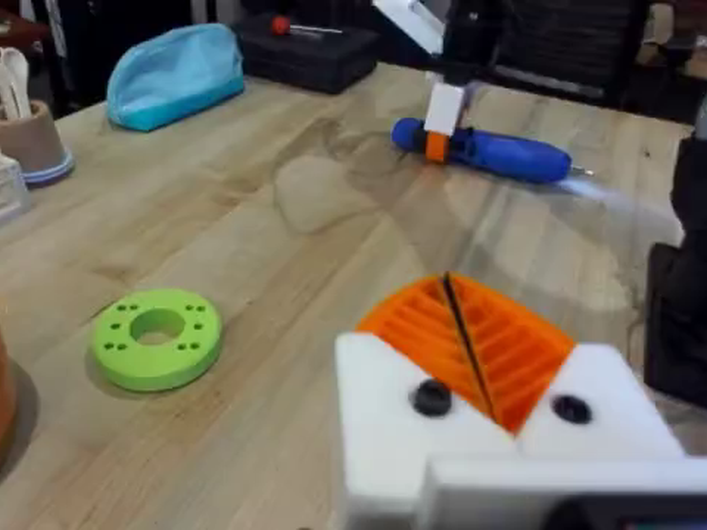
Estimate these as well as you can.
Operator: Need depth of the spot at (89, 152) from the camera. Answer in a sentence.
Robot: Its depth is about 0.602 m.
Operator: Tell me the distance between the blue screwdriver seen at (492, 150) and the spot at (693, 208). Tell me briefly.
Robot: Straight line: 0.263 m.
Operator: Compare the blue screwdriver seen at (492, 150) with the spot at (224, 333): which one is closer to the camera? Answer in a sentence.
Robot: The spot at (224, 333) sits closer.
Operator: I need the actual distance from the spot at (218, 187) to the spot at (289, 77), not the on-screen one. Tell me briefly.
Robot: About 0.331 m, straight-line.
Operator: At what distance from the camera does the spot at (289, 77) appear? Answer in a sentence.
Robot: It's 0.820 m away.
